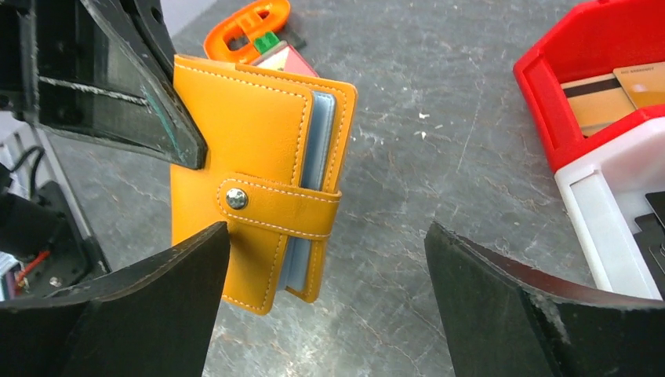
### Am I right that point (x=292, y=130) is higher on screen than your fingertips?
yes

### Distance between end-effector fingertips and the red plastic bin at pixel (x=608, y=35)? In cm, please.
30.3 centimetres

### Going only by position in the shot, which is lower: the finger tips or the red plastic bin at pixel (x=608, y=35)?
the finger tips

